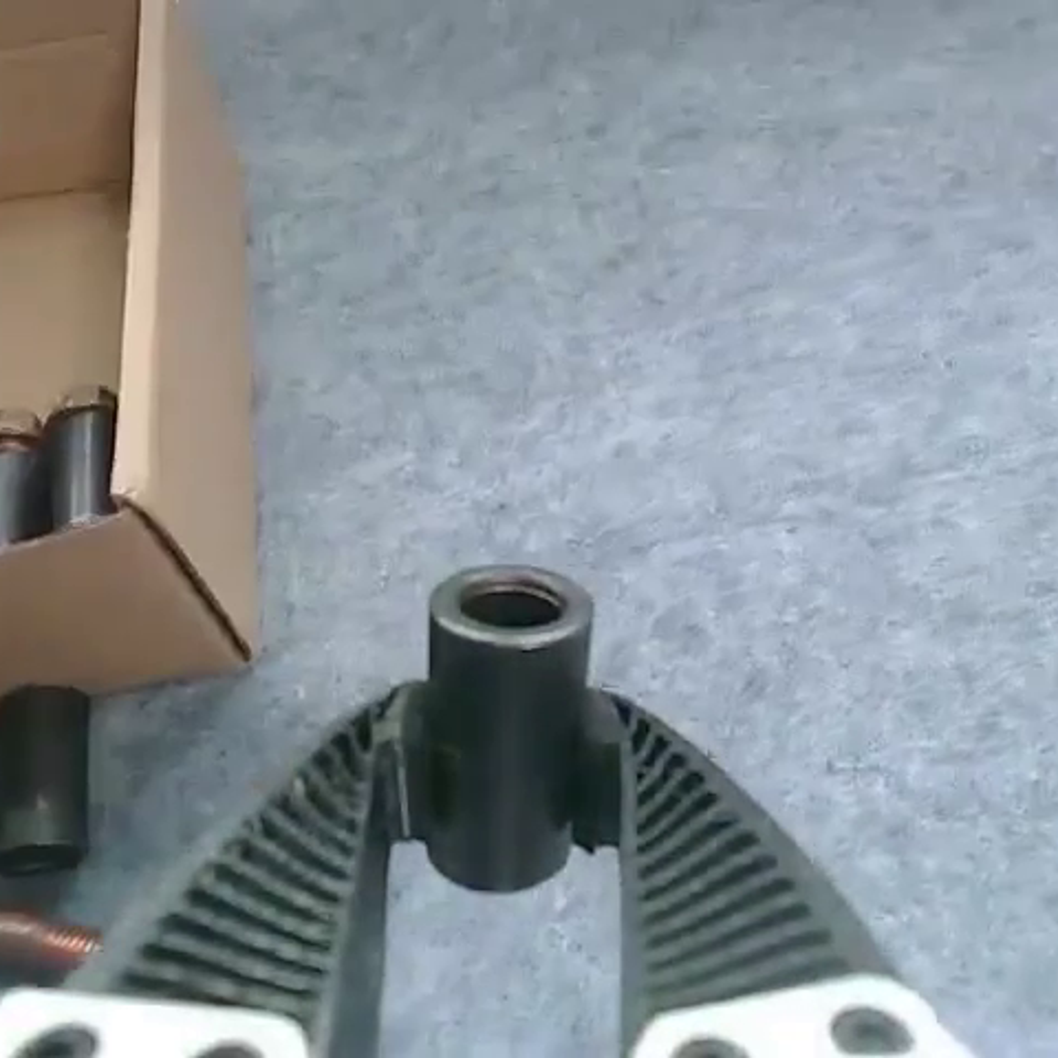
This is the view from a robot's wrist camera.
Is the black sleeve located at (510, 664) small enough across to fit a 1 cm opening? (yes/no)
no
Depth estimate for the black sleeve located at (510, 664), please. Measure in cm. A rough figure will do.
Roughly 11 cm.
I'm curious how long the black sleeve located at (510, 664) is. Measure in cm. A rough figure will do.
It measures roughly 4 cm.
